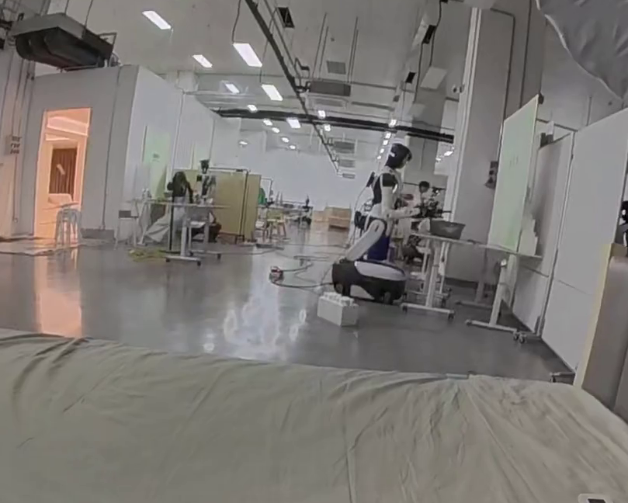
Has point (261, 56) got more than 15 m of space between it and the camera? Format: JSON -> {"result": false}
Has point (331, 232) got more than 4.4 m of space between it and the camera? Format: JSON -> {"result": true}
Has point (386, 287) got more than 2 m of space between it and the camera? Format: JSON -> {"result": true}
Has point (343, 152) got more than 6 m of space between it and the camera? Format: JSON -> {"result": true}
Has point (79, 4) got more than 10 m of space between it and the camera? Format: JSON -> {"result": false}
